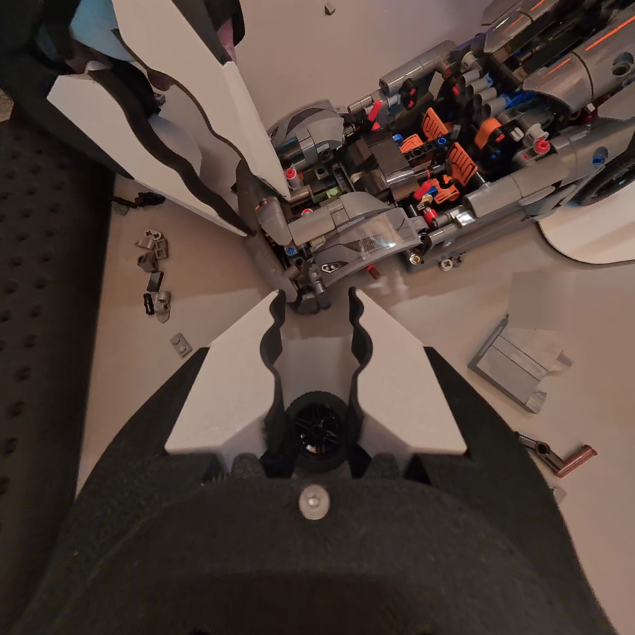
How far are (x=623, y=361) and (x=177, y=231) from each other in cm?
31.4

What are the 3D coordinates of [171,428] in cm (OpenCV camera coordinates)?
(-3.6, 2.7, 6.6)

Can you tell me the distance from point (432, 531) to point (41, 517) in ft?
0.729

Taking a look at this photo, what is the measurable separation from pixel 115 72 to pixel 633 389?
326 mm

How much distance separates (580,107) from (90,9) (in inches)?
8.96

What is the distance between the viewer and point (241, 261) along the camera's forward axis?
20.3cm

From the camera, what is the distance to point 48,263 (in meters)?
0.196

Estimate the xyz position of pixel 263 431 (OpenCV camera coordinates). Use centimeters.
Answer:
(-1.4, 3.0, 6.9)

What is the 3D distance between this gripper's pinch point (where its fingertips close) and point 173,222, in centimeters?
15.1

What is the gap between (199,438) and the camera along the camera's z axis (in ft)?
0.210

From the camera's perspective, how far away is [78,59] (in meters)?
0.125

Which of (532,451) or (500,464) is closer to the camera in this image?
(500,464)

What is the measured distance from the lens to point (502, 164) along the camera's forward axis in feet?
0.491

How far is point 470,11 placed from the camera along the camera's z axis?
250 millimetres

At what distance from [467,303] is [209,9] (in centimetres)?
20.3

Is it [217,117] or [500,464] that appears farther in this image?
[217,117]

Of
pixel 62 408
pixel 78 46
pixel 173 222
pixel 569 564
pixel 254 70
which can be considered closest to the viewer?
pixel 569 564

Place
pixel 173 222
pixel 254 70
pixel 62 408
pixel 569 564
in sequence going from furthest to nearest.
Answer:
pixel 254 70 → pixel 173 222 → pixel 62 408 → pixel 569 564

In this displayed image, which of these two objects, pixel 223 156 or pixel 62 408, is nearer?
pixel 62 408

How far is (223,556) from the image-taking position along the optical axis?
4.3 cm

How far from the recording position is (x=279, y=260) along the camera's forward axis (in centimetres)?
16.7

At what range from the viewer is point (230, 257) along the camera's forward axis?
205 mm

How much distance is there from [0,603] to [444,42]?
1.319 feet

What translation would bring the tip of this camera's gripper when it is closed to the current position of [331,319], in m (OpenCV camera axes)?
(0.009, 0.017, 0.030)

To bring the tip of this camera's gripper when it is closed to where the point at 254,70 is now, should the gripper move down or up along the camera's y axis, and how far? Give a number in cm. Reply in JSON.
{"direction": "up", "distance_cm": 22.7}

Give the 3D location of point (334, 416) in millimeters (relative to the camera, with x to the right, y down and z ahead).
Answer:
(10, 59, 160)

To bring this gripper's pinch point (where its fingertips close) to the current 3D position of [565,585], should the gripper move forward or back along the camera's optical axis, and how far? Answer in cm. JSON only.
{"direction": "back", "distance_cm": 10.9}
